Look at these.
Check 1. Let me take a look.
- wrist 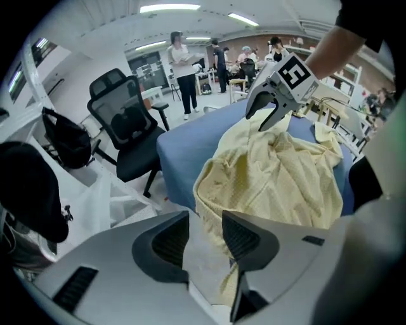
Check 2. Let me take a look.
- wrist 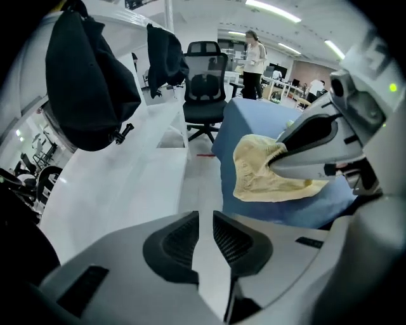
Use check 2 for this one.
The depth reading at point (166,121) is 41.9 centimetres.
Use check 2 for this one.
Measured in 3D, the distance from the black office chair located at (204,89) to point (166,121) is 87.1 centimetres.
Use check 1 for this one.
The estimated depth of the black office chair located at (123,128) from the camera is 71.0 centimetres.
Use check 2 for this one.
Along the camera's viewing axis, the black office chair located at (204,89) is 95.2 centimetres out.
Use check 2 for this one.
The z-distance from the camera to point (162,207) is 56.9 centimetres.
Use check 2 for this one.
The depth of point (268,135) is 25.3 centimetres.
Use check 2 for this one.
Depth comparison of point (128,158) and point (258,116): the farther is point (258,116).
